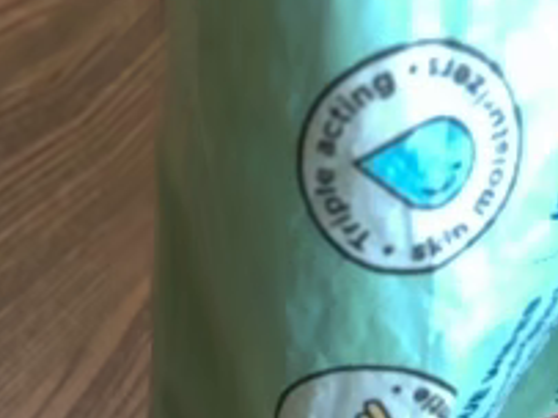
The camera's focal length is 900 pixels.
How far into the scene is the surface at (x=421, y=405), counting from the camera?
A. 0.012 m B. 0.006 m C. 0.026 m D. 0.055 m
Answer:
D
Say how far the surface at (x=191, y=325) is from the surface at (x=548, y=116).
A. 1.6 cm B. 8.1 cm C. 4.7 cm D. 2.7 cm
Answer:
D
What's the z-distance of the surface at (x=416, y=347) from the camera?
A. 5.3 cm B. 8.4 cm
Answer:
A
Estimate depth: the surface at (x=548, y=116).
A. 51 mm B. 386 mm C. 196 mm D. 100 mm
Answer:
A
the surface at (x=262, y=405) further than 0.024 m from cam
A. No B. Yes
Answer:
B
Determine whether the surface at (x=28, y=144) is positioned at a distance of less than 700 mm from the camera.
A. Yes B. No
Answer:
A
